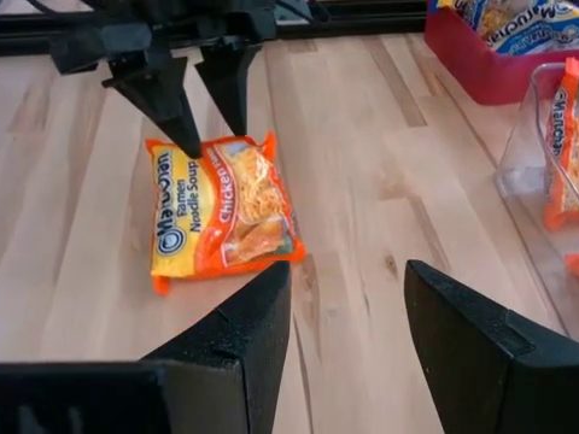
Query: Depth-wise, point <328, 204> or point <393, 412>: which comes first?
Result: point <393, 412>
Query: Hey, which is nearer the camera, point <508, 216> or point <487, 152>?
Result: point <508, 216>
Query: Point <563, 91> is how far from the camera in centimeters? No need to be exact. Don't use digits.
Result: thirty centimetres
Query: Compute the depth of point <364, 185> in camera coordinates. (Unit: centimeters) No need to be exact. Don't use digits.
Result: thirty-seven centimetres
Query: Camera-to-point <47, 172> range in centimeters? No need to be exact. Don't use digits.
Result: thirty-eight centimetres
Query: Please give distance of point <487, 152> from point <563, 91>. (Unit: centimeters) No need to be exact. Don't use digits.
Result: ten centimetres
